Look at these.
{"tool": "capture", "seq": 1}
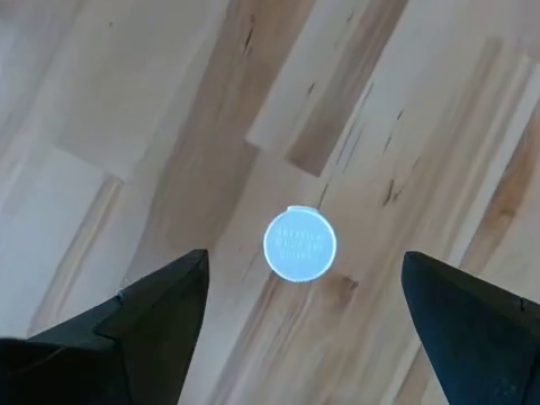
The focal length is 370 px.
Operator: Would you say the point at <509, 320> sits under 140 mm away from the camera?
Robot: yep
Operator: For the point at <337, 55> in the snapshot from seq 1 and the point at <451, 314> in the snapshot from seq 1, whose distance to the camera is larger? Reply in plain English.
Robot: The point at <337, 55> in the snapshot from seq 1 is the farther one.
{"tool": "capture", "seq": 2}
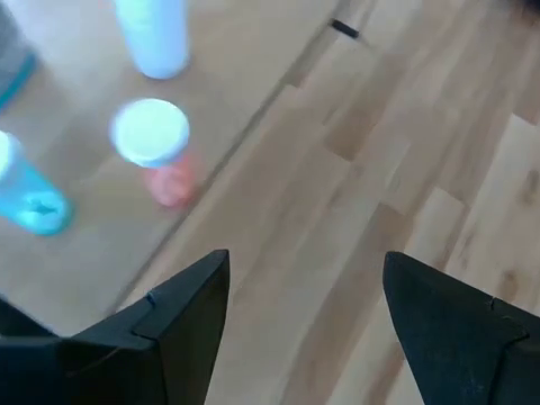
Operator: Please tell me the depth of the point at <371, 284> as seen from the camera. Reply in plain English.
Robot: Roughly 340 mm from the viewpoint.
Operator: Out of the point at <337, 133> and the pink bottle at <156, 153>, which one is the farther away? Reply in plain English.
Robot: The point at <337, 133> is the more distant one.
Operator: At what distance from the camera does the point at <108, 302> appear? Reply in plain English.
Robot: The camera is 174 mm from the point at <108, 302>.
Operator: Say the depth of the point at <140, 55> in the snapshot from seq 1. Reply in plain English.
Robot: I'd estimate 195 mm.
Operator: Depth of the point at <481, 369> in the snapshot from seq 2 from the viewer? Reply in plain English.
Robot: It's roughly 63 mm from the lens.
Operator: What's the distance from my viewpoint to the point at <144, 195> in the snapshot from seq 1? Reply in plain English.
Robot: It's roughly 193 mm from the lens.
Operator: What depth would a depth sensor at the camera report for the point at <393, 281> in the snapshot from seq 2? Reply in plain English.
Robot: Its depth is about 98 mm.
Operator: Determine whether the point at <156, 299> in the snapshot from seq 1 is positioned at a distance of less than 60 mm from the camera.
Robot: nope
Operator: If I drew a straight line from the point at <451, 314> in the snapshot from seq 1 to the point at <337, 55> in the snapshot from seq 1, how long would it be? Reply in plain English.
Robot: They're about 154 mm apart.
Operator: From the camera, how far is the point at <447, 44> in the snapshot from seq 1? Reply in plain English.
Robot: It's 195 mm away.
